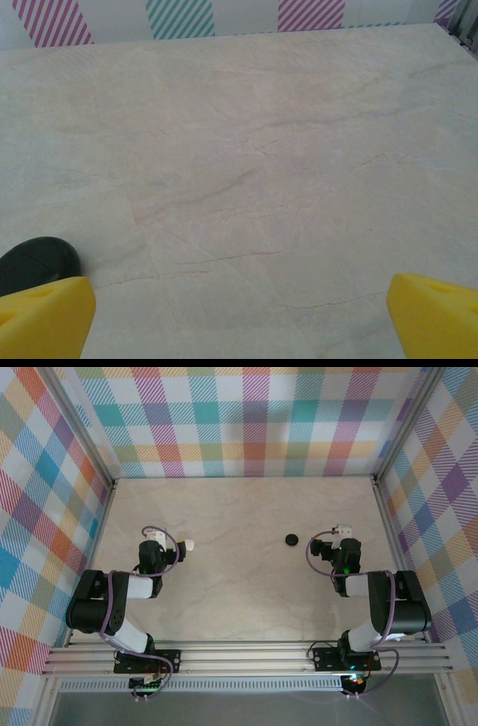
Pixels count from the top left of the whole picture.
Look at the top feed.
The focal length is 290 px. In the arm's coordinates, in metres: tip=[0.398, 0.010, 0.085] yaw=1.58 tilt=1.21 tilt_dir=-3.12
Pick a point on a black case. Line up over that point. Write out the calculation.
Black case: at (37, 262)
Going straight down, the gripper lands at: (247, 349)
Offset right in the picture: about -0.118 m
Offset up in the picture: about 0.042 m
Picture right, in the arm's axes = (cos(yaw), sin(yaw)) = (cos(1.58), sin(1.58)) = (-0.009, 1.000)
Picture up, in the arm's axes = (-sin(yaw), cos(yaw)) = (-1.000, -0.009)
Move = offset right * picture right + offset up * picture up = -0.118 * (-0.009, 1.000) + 0.042 * (-1.000, -0.009) = (-0.041, -0.118) m
New position = tip + move = (0.398, 0.010) + (-0.041, -0.118) = (0.357, -0.108) m
Distance to move = sqrt((-0.041)^2 + (-0.118)^2) = 0.125 m
Lined up before moving (within 0.02 m)? 0.125 >= 0.02, so no
